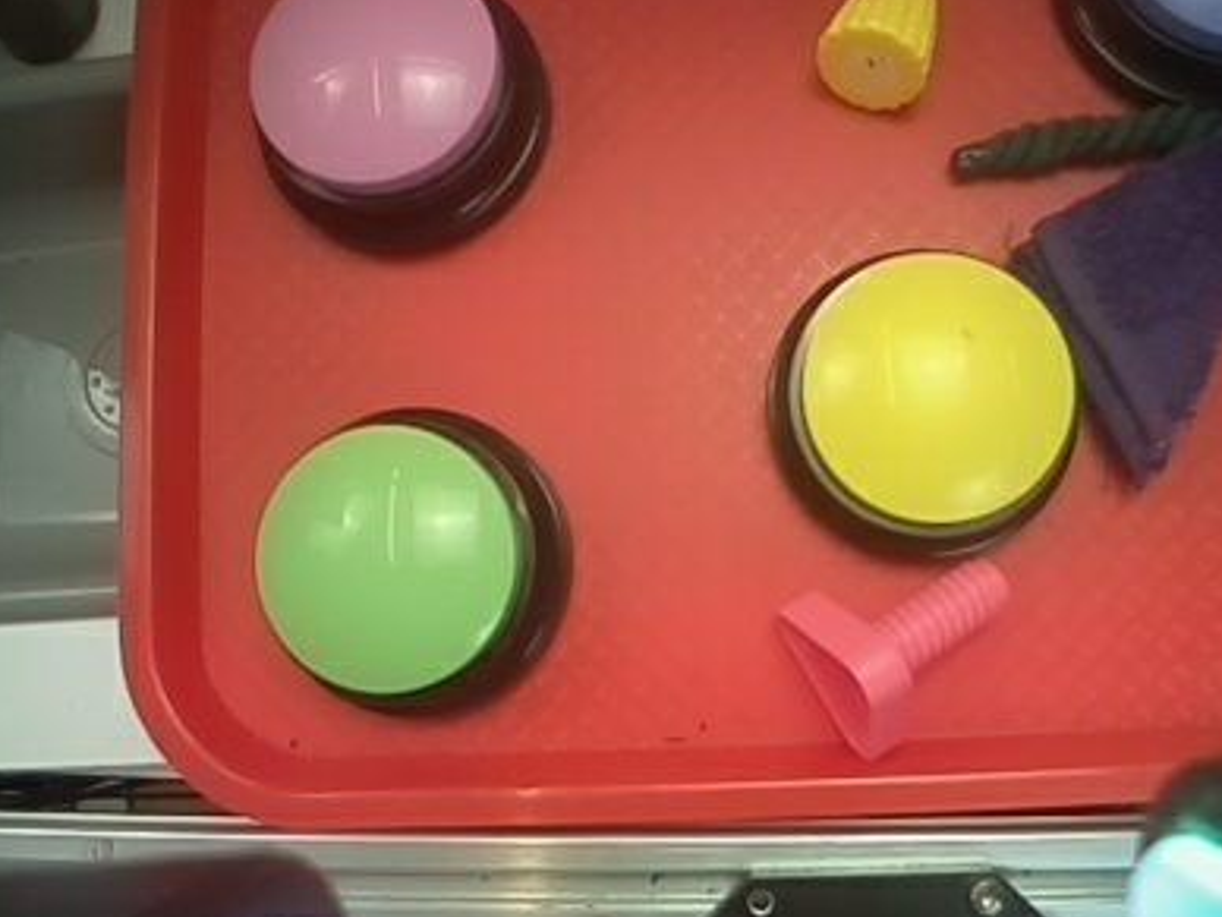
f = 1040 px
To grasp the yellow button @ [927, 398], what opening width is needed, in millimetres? 76 mm
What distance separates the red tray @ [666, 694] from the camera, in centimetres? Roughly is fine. 29 cm
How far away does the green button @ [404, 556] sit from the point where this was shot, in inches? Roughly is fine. 10 in
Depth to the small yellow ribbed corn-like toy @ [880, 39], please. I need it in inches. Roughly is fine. 11 in
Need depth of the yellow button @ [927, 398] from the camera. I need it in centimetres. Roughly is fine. 27 cm
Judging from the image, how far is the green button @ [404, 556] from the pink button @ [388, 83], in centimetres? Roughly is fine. 13 cm
